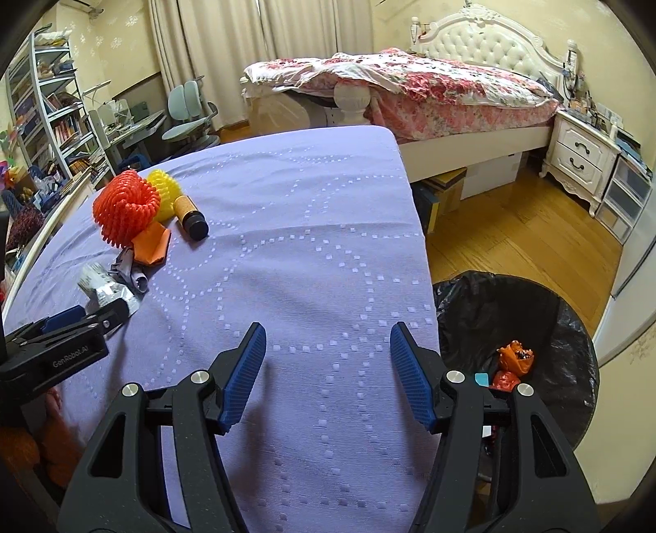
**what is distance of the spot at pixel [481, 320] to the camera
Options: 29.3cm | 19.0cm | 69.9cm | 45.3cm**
29.3cm

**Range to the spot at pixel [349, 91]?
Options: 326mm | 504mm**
504mm

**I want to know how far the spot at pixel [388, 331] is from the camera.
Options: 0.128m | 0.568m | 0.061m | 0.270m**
0.128m

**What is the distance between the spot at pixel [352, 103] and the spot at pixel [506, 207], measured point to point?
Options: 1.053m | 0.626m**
1.053m

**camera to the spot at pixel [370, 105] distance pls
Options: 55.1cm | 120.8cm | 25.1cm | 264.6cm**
55.1cm

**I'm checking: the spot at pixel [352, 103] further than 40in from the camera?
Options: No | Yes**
No

